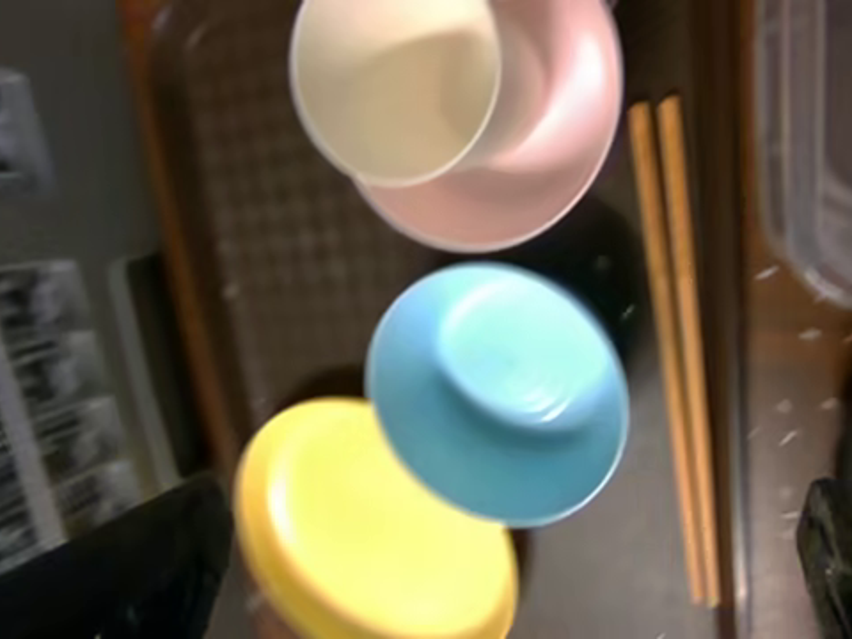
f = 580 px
> Which way should the end effector shift to line up with the pink bowl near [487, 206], left or right?
left
> Measured only along the gripper's pointing direction, how far away from the fingertips is the pink bowl in inches?
7.3 inches
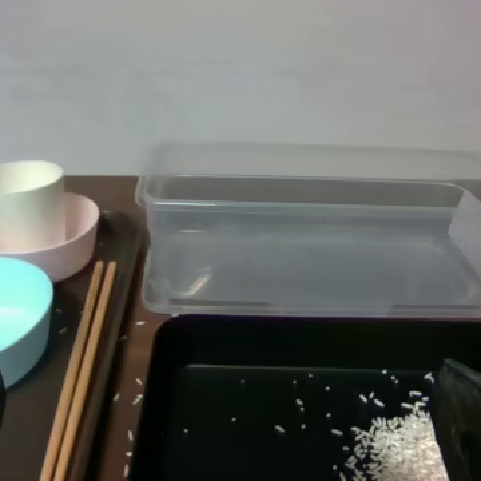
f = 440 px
> Which way should the end effector shift to line up with the pink bowl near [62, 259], left or right?
left
> Measured only along the gripper's pointing direction, how far away from the fingertips is the pink bowl in inches?
10.5 inches
